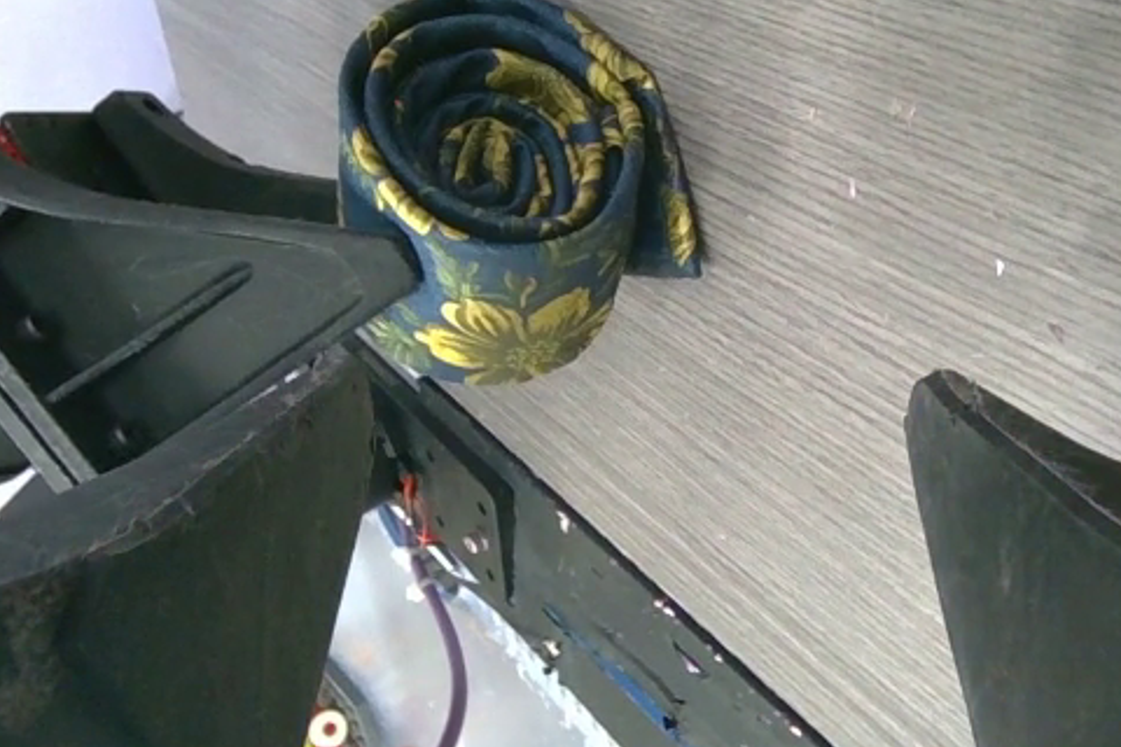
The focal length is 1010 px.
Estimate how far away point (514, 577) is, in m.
0.428
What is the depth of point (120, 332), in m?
0.219
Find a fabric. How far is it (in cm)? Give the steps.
Location: (507, 148)
Opposite edges: (341, 213), (674, 143)
Apparent size = sqrt((674 - 341)^2 + (213 - 143)^2) = 340 px
Physical size ≈ 7.8 cm
Distance from the camera = focal length * physical size / apparent size = 1010 * 7.8 / 340 = 23.2 cm
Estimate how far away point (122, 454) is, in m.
0.217
